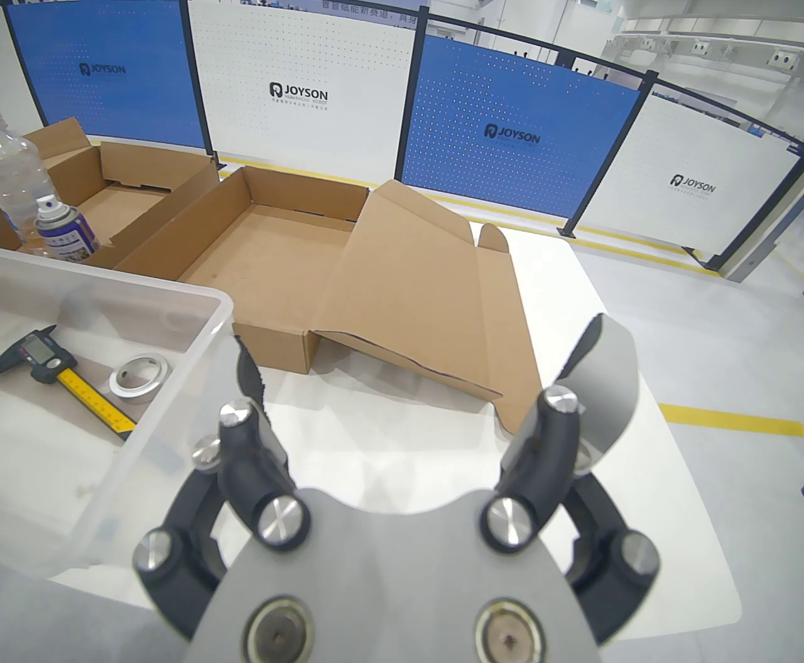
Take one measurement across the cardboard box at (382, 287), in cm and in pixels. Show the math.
Physical span ≈ 48.0 cm
Edge pixels: (161, 229), (526, 326)
Span in the image = √((526 − 161)² + (326 − 229)²) = 378 px
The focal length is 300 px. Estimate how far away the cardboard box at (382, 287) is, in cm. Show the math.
Depth = focal length × physical span ÷ span in the image = 300 × 48.0 ÷ 378 = 38.1 cm
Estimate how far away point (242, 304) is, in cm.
36.4
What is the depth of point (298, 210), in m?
0.524
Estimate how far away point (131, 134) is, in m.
2.282
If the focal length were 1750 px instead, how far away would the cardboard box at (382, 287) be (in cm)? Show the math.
Depth = focal length × physical span ÷ span in the image = 1750 × 48.0 ÷ 378 = 222.2 cm
